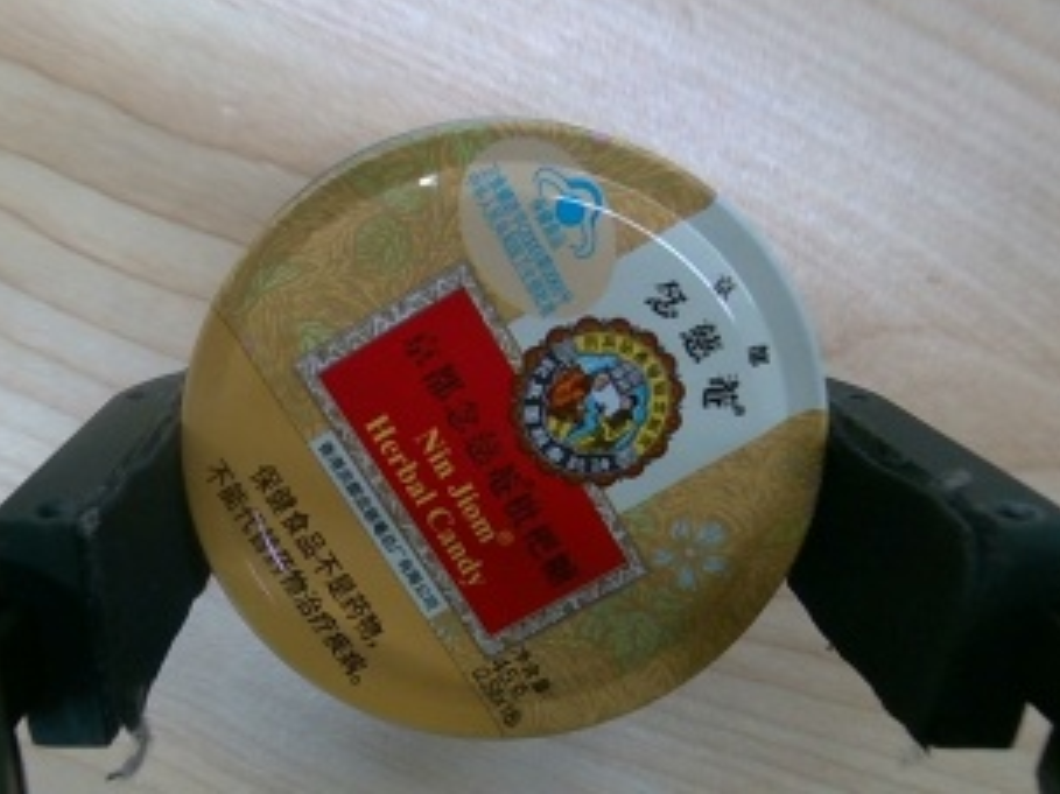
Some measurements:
The camera sees the round gold candy tin at a depth of 3 inches.
